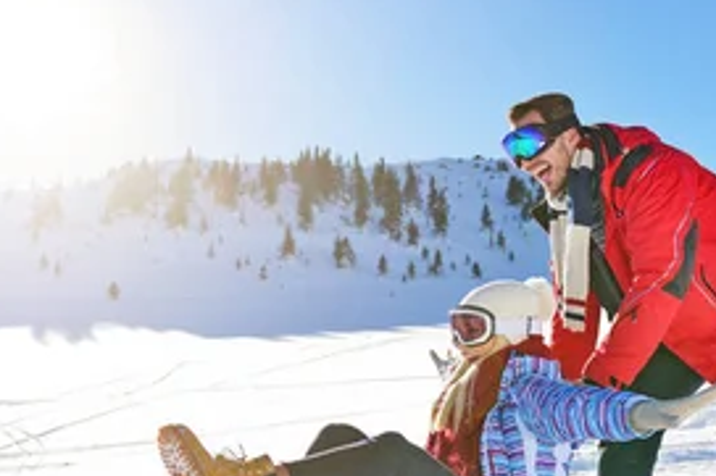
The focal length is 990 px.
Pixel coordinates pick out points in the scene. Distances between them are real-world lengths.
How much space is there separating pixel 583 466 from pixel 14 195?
121 feet

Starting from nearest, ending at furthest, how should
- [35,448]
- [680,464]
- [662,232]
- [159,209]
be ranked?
[662,232]
[680,464]
[35,448]
[159,209]

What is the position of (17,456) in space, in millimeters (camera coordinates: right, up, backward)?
(-3502, -2247, -10000)

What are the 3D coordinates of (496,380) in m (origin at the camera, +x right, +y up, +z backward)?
(0.43, -0.44, -3.07)

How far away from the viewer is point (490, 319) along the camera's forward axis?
10.6 ft

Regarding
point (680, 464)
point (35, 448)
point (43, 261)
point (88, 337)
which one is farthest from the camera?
point (43, 261)

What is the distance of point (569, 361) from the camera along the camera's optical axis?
341cm

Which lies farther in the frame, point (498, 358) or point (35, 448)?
point (35, 448)

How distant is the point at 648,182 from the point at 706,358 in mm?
750

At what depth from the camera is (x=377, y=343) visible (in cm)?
1940

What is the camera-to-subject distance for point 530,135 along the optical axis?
3.37 metres

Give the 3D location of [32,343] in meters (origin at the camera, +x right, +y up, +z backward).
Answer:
(-6.96, -2.26, -20.96)

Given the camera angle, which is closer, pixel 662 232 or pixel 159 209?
pixel 662 232

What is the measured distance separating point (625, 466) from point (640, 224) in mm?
1034

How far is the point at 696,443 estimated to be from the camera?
724 cm

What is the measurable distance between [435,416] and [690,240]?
1.03 m

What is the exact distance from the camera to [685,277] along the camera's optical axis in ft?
10.8

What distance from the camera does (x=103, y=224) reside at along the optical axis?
117 feet

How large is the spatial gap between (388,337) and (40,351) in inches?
278

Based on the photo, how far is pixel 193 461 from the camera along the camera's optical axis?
8.67 ft

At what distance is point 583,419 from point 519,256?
35288mm

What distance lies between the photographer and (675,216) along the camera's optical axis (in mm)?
3315

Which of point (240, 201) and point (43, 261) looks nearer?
point (43, 261)
